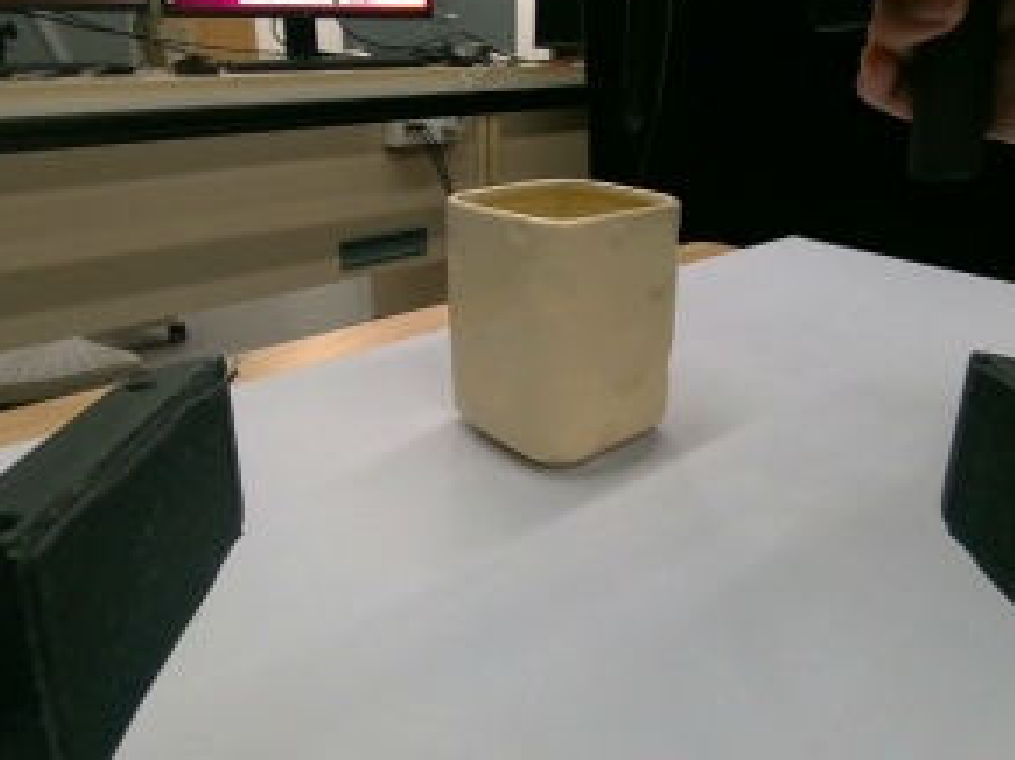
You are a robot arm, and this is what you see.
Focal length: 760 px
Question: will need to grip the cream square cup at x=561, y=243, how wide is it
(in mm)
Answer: About 97 mm.

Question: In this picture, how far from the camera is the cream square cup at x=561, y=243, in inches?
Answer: About 11.2 in.

